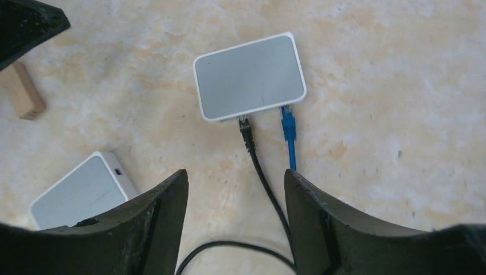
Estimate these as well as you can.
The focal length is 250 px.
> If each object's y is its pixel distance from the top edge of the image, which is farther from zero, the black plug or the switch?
the black plug
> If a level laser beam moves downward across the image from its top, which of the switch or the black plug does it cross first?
the switch
